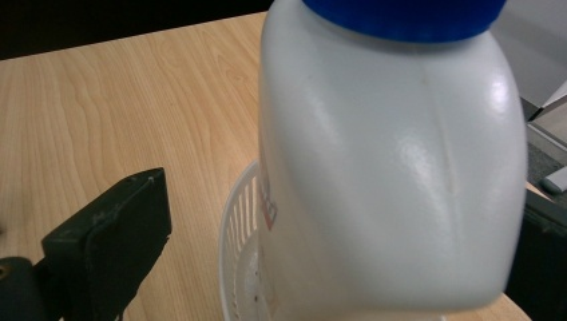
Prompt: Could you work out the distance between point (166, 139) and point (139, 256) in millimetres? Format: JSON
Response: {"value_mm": 259}

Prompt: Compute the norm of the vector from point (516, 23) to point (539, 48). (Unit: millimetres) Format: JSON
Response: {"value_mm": 136}

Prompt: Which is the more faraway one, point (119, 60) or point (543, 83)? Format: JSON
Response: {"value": "point (543, 83)"}

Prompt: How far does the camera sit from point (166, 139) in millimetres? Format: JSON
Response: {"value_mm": 310}

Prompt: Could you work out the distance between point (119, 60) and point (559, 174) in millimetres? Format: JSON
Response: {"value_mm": 1431}

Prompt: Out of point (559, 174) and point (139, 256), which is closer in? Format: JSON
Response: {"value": "point (139, 256)"}

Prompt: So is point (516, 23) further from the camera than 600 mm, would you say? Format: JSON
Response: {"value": true}

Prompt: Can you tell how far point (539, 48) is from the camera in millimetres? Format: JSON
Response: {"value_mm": 1163}

